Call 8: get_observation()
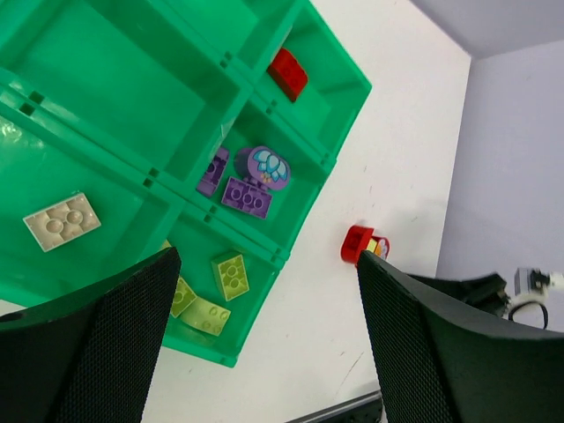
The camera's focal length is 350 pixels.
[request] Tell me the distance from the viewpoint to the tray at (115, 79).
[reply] 314 mm
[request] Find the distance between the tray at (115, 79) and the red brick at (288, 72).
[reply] 193 mm
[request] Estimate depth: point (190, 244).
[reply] 381 mm
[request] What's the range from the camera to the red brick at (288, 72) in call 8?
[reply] 411 mm
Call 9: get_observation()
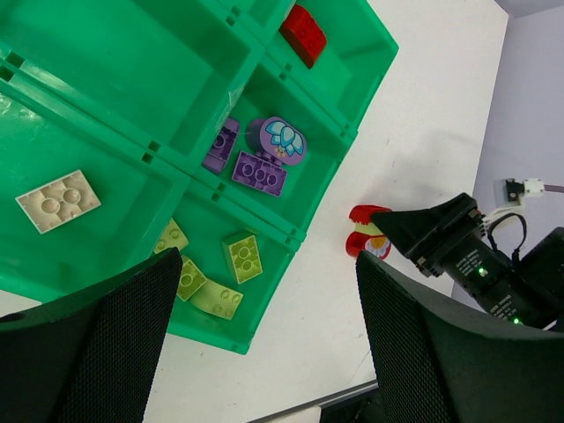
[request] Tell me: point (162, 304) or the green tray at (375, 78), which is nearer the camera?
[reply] Point (162, 304)
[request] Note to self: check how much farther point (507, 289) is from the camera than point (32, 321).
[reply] 281 mm
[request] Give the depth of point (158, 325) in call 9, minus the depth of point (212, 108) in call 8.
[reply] -211 mm
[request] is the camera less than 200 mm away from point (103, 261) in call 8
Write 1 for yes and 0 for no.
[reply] 0
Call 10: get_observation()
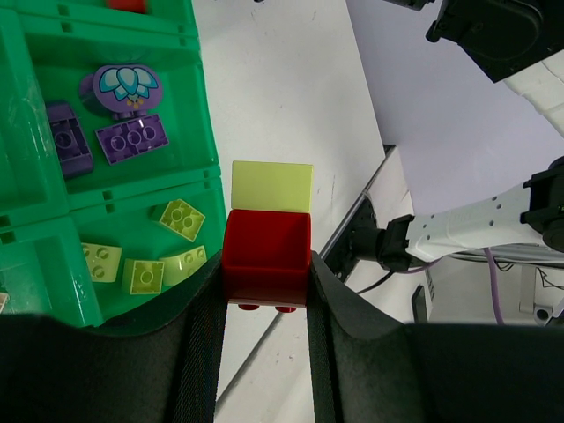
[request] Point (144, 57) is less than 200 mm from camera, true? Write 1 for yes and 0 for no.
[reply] 0
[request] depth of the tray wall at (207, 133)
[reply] 348 mm
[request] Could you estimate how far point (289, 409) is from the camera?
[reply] 556 mm
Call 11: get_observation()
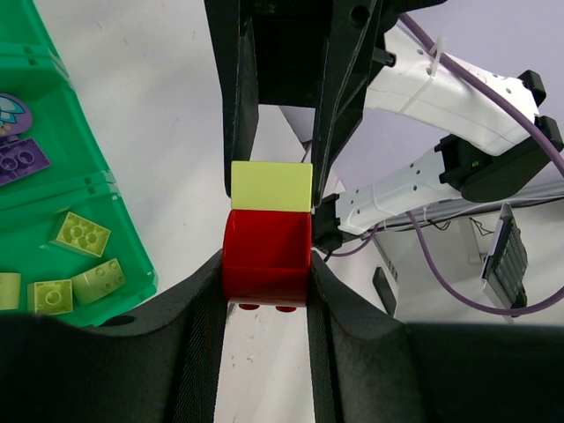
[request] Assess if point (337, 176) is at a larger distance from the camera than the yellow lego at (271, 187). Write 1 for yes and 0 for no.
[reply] 1
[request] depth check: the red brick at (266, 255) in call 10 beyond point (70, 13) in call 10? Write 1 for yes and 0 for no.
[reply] 0
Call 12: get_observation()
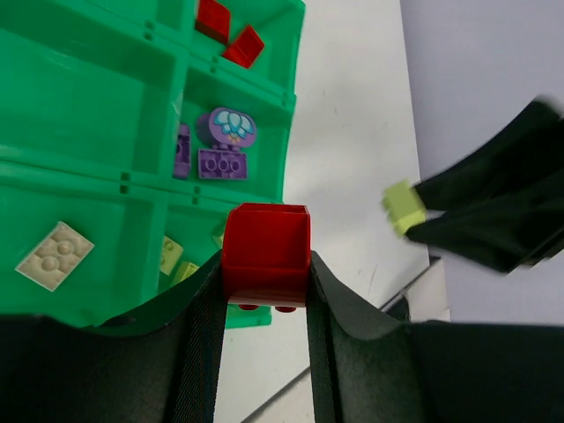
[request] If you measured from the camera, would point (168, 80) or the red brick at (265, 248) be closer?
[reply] The red brick at (265, 248)
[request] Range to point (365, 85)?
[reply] 605 mm
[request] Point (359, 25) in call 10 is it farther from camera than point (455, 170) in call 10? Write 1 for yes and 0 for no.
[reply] 0
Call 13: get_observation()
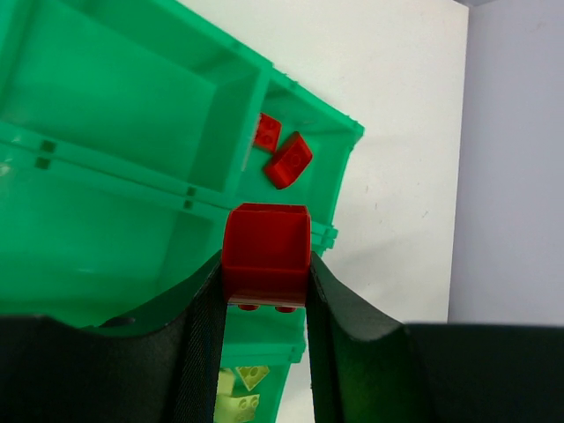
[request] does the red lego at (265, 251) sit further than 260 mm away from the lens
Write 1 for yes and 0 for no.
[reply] 0
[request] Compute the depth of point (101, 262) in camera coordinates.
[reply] 282 mm
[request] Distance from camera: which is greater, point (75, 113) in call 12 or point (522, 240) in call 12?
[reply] Point (75, 113) in call 12
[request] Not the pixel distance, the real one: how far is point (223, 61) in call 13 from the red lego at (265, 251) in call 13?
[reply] 196 mm
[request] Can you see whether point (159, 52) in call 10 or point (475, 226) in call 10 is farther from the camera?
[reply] Point (475, 226) in call 10
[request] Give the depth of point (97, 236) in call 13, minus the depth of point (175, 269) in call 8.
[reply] 127 mm
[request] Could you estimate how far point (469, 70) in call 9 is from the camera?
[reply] 597 mm
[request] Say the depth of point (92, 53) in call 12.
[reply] 289 mm
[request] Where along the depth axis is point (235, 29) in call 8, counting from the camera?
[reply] 378 mm
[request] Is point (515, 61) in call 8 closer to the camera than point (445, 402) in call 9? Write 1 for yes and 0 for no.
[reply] 0
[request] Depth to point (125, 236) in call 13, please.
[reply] 291 mm
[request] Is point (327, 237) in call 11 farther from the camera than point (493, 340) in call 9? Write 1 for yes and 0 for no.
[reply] 1
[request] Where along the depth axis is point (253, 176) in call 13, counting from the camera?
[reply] 368 mm
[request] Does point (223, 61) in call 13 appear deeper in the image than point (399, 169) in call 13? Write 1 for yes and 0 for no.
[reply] 0
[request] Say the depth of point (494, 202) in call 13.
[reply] 665 mm
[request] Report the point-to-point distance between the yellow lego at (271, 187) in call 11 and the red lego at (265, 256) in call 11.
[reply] 26 mm
